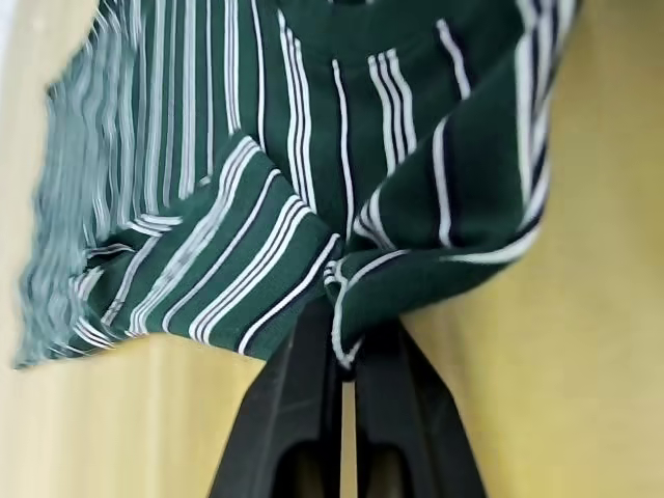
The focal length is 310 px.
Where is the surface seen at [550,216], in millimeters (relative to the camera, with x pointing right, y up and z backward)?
(66, 17, -97)

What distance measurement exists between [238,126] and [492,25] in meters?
0.113

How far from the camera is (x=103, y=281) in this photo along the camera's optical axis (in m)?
0.192

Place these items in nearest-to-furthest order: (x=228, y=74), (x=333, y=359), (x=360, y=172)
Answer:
(x=333, y=359)
(x=360, y=172)
(x=228, y=74)

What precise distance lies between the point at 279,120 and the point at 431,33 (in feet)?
0.222

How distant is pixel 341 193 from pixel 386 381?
3.04 inches

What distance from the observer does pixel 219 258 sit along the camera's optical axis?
14.8 centimetres

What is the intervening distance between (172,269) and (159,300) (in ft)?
0.057

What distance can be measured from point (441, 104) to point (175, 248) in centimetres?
13.9

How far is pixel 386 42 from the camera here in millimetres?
116

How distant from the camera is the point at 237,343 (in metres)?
0.132

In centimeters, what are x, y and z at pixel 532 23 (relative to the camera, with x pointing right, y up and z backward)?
(6.1, 7.7, -9.7)

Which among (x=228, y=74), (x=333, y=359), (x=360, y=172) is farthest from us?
(x=228, y=74)

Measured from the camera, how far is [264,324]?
12.8 cm

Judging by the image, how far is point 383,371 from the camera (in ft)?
0.203

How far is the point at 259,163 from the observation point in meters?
0.142

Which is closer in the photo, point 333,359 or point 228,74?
point 333,359

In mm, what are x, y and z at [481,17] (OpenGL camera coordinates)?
(47, 83, -102)

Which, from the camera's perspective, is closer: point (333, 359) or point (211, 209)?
point (333, 359)

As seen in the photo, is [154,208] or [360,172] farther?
[154,208]

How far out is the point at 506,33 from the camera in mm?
98

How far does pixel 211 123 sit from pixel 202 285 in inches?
3.46

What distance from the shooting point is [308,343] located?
2.59 inches
